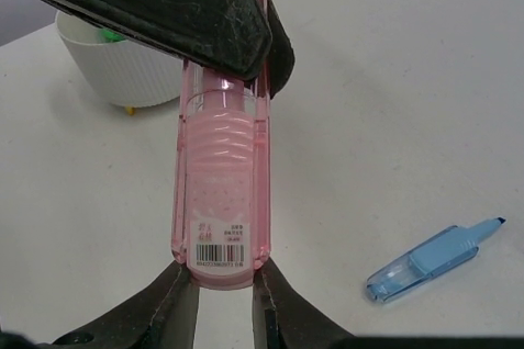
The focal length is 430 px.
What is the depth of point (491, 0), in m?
0.470
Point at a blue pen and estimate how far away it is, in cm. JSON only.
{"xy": [453, 246], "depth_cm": 30.4}
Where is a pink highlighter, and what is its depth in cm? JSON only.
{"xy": [220, 239], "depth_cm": 11.9}
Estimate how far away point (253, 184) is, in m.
0.119
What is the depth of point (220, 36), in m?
0.105
